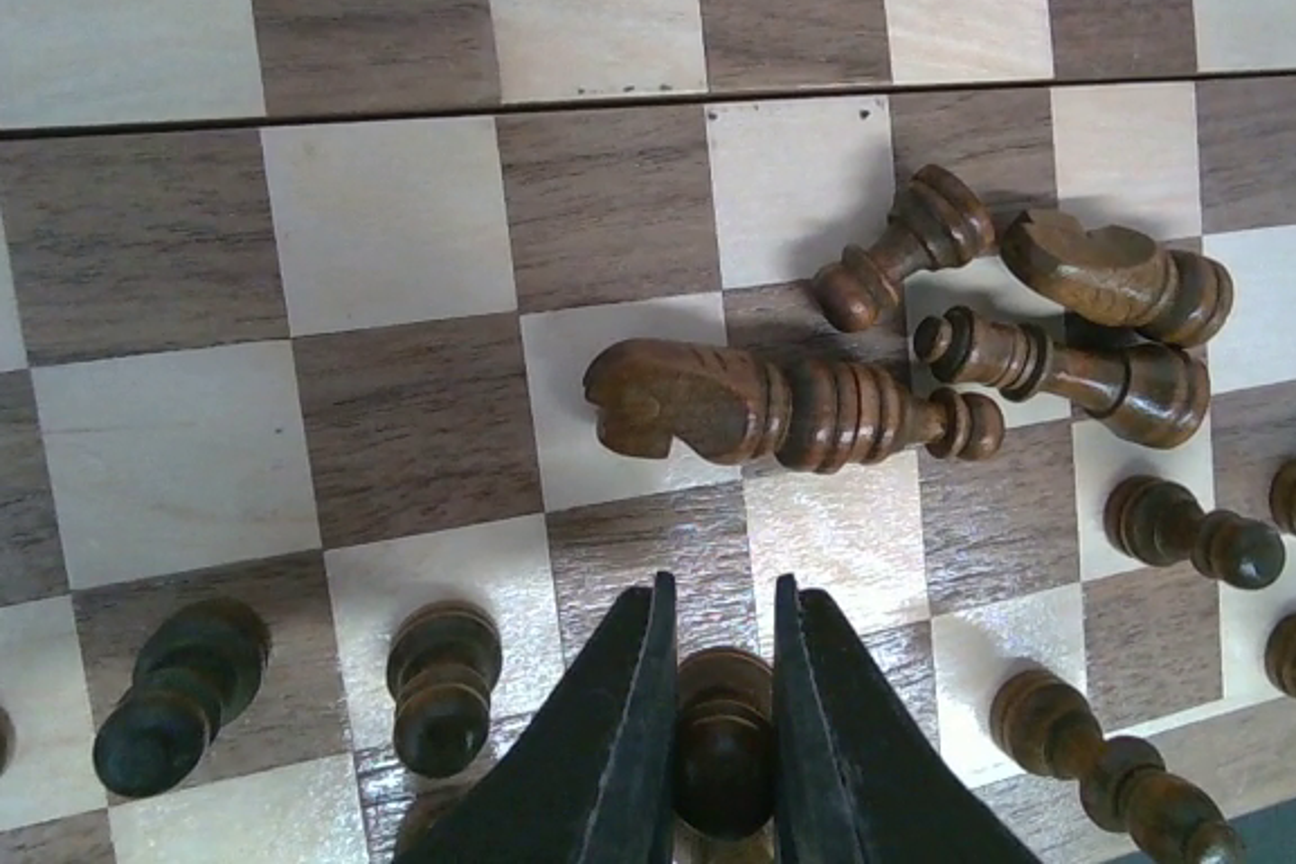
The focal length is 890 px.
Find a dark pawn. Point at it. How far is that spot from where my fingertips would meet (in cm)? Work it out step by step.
Where the fingertips would meet: pixel (729, 634), depth ~ 9.6 cm
Dark pawn: pixel (203, 667), depth ~ 10.6 cm
Forward = object depth - fingertip depth = 10.6 - 9.6 = 1.0 cm
Right of the fingertips ~ -6.4 cm
Down from the fingertips ~ 0.8 cm
Distance = sqrt(forward**2 + right**2 + down**2) = sqrt(1.0**2 + (-6.4)**2 + 0.8**2) = 6.5 cm
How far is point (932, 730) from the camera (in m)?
0.151
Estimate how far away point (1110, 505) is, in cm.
15.8
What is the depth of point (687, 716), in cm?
9.4
